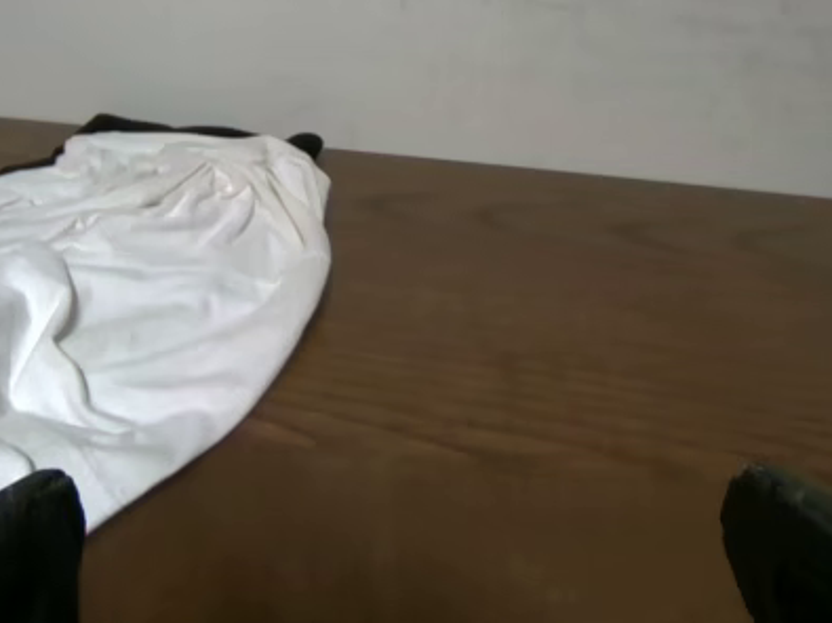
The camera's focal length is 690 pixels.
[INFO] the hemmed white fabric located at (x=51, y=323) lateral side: left
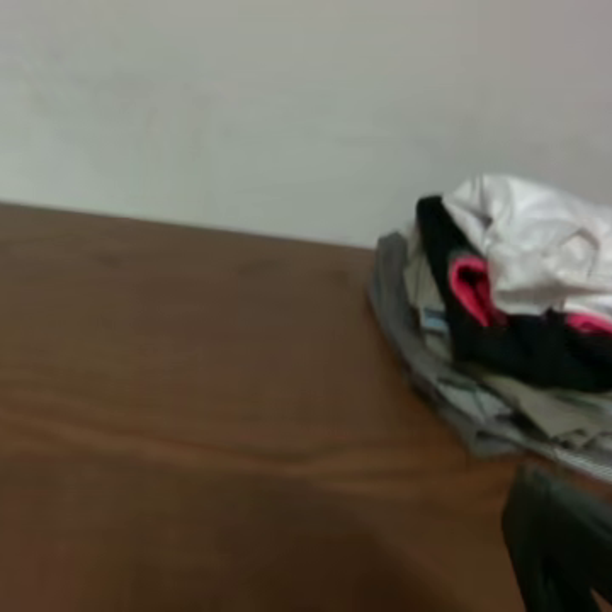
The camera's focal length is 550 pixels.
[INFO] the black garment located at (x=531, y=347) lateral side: right
